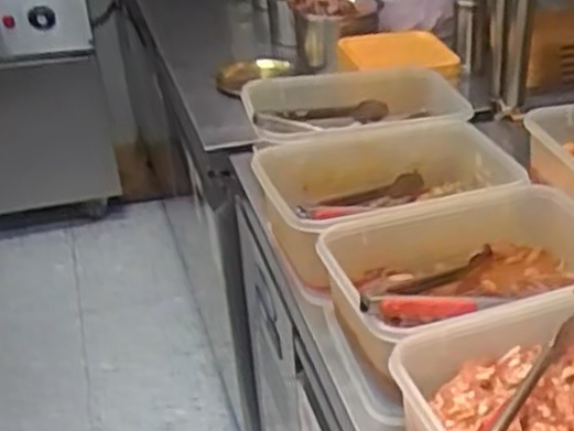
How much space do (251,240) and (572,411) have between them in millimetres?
632

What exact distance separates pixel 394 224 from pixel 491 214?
115 mm

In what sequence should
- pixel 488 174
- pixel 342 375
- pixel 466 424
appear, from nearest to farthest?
pixel 466 424, pixel 342 375, pixel 488 174

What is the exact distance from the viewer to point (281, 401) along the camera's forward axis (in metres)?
1.363

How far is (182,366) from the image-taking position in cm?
214.1

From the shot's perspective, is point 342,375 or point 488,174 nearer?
point 342,375

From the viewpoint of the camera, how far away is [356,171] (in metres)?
1.155

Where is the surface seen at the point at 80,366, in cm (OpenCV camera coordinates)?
(-48.1, 36.6, 217.0)

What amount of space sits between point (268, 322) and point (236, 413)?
76.4 centimetres

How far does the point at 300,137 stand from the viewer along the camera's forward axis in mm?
1143

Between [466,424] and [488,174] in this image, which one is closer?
[466,424]

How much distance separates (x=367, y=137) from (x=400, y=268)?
0.239m

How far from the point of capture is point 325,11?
1538mm

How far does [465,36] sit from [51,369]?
4.166 ft

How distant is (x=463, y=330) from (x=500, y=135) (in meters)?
0.669

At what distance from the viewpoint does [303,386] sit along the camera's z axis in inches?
42.03

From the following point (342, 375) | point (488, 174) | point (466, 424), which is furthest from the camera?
point (488, 174)

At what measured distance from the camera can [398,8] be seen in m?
1.638

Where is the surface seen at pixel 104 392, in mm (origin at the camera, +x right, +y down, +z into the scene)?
(-416, 417, 2096)

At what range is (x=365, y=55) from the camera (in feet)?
5.063

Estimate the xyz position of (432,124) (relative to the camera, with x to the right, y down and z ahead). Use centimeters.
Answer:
(19.5, -12.4, 114.7)

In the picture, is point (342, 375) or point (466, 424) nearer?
point (466, 424)

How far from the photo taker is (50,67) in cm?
251.8
